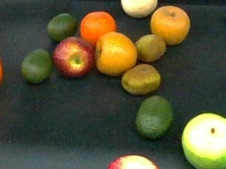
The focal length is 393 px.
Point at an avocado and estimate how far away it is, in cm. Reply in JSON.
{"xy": [154, 118], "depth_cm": 61.9}
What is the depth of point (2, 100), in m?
0.721
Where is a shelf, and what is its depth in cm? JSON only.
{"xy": [57, 142], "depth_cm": 63.5}
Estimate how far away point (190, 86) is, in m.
0.750
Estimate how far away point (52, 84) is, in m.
0.756
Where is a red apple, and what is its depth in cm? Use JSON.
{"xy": [74, 56], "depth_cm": 74.7}
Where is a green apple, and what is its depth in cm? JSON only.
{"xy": [212, 142], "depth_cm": 55.8}
